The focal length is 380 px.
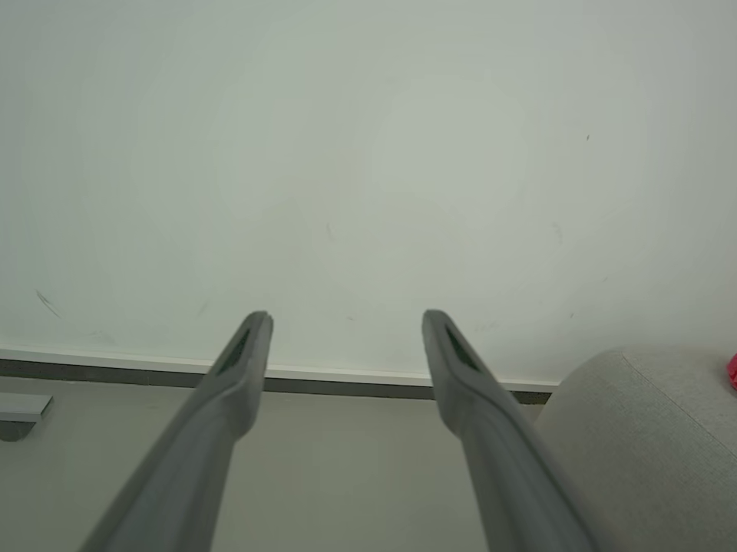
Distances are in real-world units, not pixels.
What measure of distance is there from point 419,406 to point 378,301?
0.938ft

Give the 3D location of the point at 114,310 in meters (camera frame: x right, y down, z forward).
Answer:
(-0.450, 0.062, 0.619)

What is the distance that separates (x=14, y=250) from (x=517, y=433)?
765 millimetres

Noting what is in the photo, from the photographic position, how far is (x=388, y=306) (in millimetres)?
728

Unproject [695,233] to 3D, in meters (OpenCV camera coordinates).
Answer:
(0.658, -0.085, 0.783)

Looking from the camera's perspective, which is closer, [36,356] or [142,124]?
[142,124]

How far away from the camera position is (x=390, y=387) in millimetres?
819

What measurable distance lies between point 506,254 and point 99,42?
71.8 cm

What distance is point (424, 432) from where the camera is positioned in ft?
2.53

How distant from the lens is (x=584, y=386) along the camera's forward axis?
0.59 meters

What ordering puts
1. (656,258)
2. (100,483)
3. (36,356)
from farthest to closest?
1. (656,258)
2. (36,356)
3. (100,483)

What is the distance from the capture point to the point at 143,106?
0.50 meters

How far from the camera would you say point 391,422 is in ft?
2.55

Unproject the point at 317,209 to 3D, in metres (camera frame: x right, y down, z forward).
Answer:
(-0.085, -0.109, 0.617)

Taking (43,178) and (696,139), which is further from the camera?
(696,139)

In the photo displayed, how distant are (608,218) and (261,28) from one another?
2.212ft

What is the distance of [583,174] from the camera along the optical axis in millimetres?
682

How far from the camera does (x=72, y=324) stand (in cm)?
61.4

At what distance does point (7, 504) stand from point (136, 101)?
0.60 meters

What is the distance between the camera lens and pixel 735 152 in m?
0.71

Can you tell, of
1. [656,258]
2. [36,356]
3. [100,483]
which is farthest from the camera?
[656,258]

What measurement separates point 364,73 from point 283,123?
13.6cm

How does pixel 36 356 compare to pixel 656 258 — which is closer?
pixel 36 356
